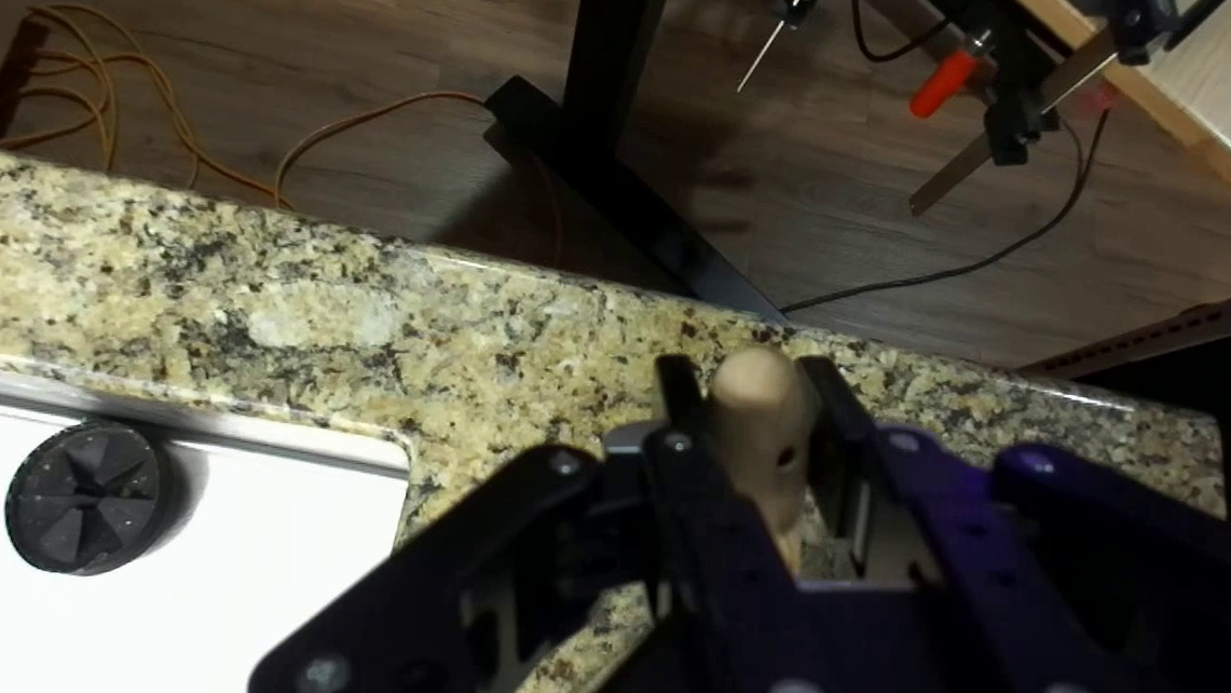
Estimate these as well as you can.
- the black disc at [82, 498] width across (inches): 3.4
